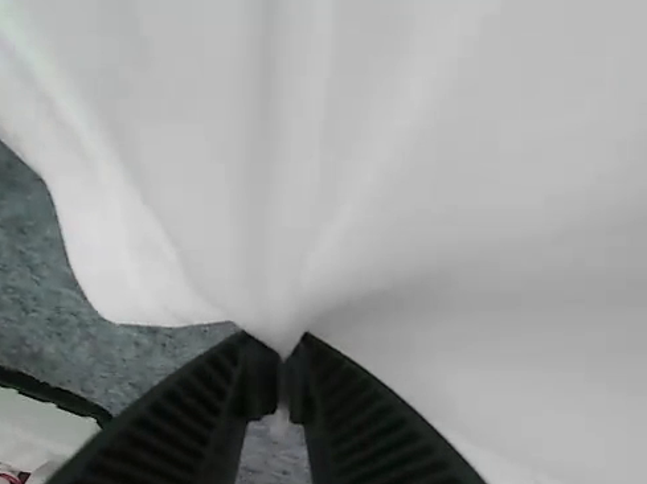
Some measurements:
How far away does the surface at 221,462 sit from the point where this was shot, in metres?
About 0.097 metres.
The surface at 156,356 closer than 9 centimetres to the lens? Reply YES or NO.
NO
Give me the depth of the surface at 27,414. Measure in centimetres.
It's about 22.0 centimetres away.
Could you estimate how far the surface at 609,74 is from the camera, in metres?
About 0.096 metres.
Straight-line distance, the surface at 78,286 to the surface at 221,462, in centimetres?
Just about 9.1 centimetres.
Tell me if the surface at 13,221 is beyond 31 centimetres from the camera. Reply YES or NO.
NO
